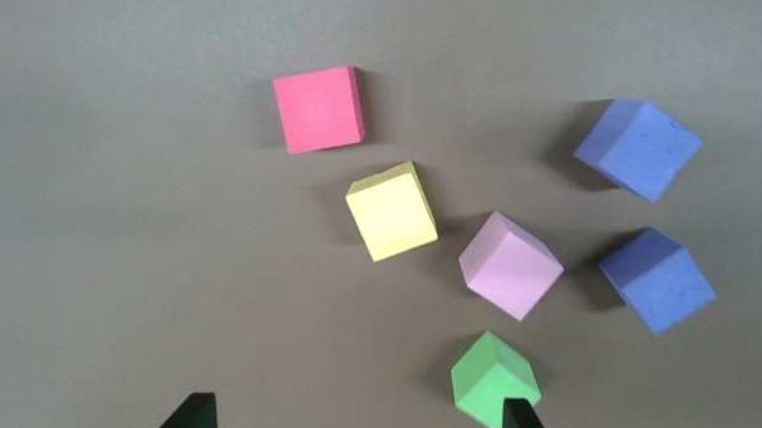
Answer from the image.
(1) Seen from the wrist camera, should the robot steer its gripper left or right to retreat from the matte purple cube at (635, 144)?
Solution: Left.
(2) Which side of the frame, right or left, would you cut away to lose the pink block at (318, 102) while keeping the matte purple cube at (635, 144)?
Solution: Left.
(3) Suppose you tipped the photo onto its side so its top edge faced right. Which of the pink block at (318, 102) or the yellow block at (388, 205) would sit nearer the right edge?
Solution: The pink block.
